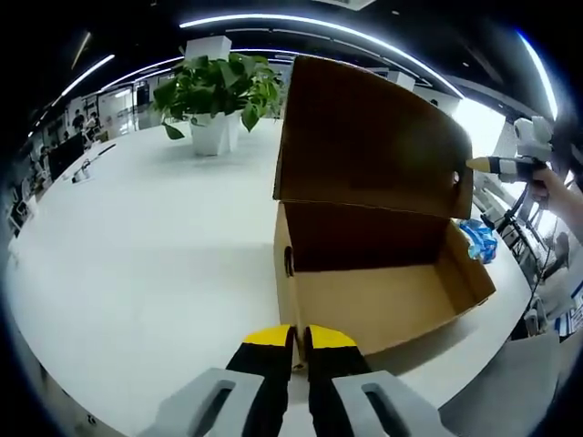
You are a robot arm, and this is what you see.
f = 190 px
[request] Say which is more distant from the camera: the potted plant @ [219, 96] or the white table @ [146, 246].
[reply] The potted plant, it's more distant.
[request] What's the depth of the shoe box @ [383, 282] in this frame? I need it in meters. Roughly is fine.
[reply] Its depth is about 0.24 m.
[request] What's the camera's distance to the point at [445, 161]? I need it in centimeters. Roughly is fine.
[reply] The point at [445, 161] sits about 19 cm away.
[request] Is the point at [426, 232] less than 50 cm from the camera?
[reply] Yes
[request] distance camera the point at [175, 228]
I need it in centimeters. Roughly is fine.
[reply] The point at [175, 228] sits about 26 cm away.
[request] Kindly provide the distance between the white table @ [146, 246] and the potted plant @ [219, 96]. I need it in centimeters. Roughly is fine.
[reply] About 34 cm.
